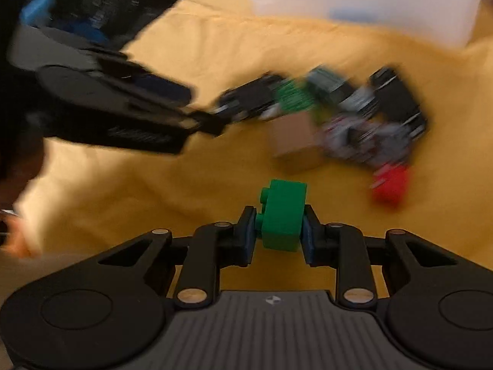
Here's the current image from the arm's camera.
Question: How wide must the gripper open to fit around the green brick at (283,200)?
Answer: That'd be about 1.8 centimeters.

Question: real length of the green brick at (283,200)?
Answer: Best guess, 3.3 centimeters.

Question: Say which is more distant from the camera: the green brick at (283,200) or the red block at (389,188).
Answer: The farther one is the red block.

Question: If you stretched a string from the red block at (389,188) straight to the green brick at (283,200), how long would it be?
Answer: About 7.0 centimeters.

